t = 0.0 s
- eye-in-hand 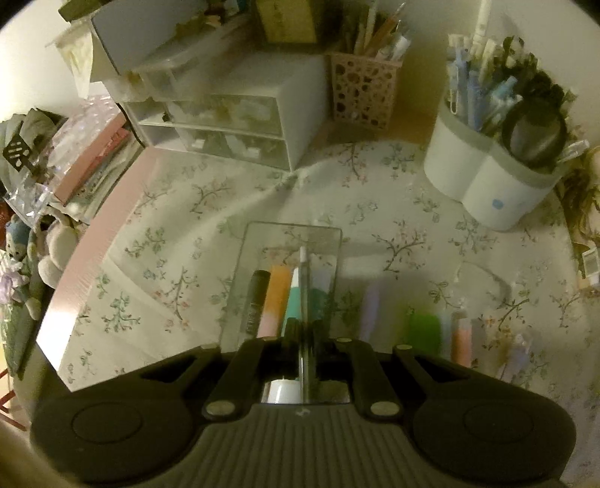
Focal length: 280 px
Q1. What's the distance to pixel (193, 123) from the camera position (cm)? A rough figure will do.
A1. 26

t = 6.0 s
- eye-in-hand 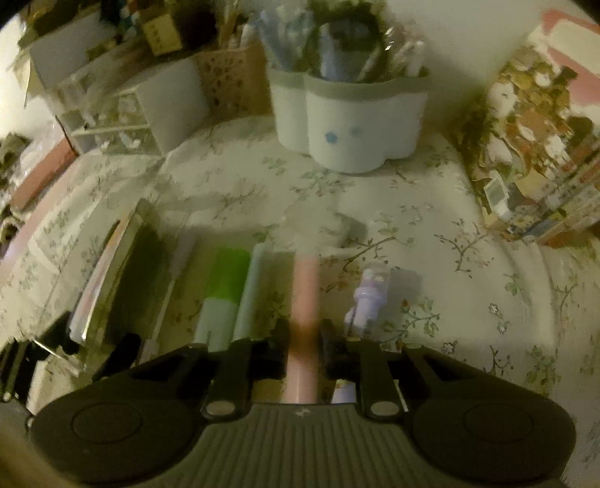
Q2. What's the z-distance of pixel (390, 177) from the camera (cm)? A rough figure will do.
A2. 24

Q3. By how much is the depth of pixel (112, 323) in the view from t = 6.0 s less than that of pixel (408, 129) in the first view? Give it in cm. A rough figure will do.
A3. 13

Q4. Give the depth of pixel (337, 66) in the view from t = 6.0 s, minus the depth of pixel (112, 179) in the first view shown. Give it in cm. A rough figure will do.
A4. -26

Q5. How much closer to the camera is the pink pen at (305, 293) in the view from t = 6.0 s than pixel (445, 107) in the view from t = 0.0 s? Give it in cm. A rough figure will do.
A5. 4

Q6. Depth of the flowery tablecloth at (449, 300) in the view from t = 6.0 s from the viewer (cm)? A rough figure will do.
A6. 17

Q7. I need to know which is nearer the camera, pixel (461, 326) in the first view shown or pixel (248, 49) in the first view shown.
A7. pixel (461, 326) in the first view shown

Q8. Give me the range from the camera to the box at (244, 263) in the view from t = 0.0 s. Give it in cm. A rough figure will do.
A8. 24

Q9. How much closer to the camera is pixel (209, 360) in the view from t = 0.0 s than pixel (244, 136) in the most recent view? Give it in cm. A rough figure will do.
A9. 21

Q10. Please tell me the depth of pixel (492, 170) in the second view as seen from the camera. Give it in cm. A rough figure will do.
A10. 20

